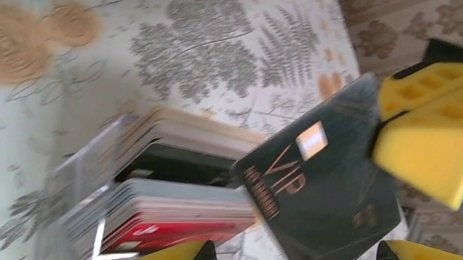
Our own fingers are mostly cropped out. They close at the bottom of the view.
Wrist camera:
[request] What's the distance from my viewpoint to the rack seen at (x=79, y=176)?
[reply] 8.1 in
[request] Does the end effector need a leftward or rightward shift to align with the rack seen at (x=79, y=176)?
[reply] left
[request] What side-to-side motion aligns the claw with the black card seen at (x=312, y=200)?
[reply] 0.2 in right
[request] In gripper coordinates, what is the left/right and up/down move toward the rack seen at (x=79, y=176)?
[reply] 4.5 in left, 1.8 in down
